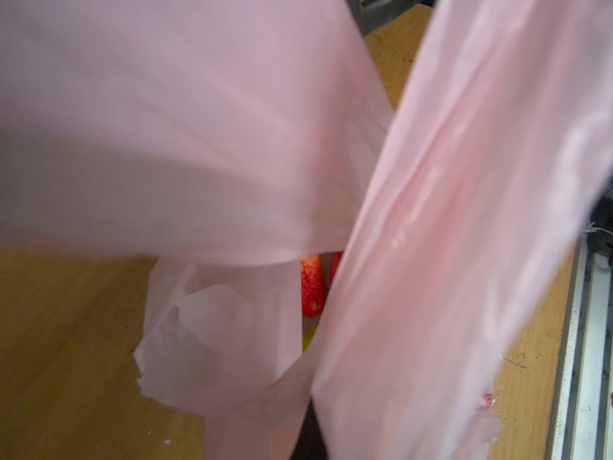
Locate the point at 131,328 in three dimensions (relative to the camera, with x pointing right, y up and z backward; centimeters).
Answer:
(-19.6, -10.5, -31.8)

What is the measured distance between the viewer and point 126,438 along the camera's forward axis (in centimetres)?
27.8

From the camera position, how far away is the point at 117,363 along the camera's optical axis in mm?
305

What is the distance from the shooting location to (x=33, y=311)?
0.336 metres

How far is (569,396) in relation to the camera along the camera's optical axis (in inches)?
9.59

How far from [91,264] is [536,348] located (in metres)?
0.537

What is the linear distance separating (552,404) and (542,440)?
0.115ft

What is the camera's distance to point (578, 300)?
274 mm

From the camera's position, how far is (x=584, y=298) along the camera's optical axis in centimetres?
27.4

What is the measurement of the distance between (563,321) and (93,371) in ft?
1.747

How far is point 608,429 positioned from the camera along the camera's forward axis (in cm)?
22.9

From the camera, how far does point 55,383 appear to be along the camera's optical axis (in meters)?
0.305

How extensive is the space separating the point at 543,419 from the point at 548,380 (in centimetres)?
3.7

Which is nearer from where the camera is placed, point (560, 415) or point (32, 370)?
point (560, 415)

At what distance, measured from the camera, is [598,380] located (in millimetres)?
245

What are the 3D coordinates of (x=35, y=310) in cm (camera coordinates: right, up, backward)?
(-30.9, -8.7, -33.6)

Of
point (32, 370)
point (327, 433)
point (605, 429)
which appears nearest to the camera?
point (327, 433)

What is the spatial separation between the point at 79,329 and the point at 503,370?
478 millimetres

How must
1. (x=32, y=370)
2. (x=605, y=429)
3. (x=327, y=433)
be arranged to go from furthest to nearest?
(x=32, y=370) → (x=605, y=429) → (x=327, y=433)

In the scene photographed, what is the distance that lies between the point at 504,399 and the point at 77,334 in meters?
0.476

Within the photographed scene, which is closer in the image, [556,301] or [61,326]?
[556,301]

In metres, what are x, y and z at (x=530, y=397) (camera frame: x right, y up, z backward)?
(0.241, -0.168, -0.248)

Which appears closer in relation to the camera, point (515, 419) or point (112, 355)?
point (515, 419)
